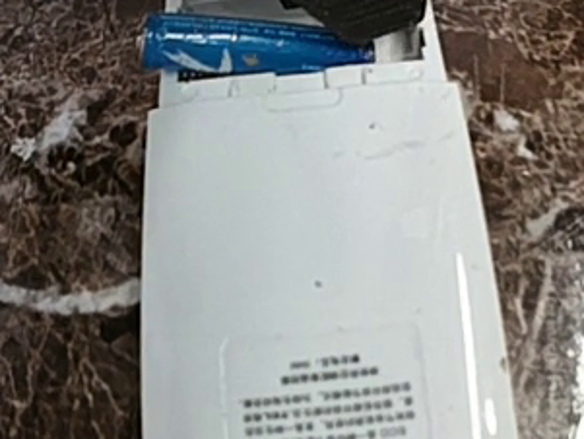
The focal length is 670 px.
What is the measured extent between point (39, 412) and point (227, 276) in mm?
46

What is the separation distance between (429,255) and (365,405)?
24 mm

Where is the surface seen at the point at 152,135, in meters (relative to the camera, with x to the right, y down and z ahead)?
(-0.024, -0.014, 0.112)

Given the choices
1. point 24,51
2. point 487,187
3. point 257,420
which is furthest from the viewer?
point 24,51

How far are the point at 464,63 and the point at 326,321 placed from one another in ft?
0.22

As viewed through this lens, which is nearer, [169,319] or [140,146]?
[169,319]

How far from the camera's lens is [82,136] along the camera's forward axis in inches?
5.25

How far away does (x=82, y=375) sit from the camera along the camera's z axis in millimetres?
113

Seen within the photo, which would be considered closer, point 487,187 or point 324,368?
point 324,368

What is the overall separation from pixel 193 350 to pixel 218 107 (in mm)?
42

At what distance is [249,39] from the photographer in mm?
115

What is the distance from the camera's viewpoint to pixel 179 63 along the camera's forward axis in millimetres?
115

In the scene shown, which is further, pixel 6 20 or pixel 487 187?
pixel 6 20

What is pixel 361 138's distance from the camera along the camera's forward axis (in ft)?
0.35

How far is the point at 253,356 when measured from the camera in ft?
0.31

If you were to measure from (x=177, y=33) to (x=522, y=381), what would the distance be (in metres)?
0.09

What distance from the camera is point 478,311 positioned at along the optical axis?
9.4cm

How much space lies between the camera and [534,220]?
0.12 metres

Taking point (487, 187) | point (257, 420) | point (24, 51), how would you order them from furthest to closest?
point (24, 51) > point (487, 187) > point (257, 420)

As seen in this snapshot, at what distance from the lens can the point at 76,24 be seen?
14.7cm

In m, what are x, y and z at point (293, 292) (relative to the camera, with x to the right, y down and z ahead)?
(0.000, 0.011, 0.097)

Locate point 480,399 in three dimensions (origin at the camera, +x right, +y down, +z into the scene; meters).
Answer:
(0.026, 0.025, 0.088)

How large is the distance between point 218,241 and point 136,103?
0.157 ft
